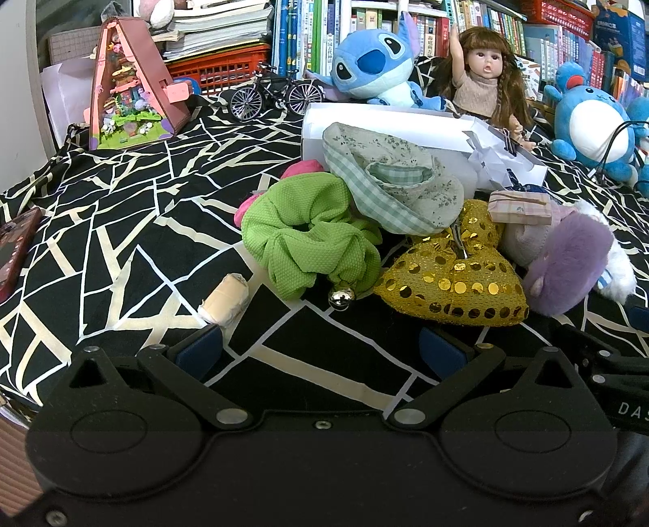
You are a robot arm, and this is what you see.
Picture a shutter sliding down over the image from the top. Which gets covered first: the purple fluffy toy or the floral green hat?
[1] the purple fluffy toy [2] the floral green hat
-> 2
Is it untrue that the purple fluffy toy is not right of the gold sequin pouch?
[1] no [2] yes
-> 2
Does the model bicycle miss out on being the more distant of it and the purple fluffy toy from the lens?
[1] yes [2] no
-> 2
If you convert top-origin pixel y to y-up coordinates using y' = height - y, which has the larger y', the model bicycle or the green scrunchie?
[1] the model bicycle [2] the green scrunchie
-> 1
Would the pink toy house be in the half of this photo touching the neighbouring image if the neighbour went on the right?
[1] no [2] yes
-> 1
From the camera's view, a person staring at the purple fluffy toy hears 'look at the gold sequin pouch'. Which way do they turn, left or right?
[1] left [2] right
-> 1
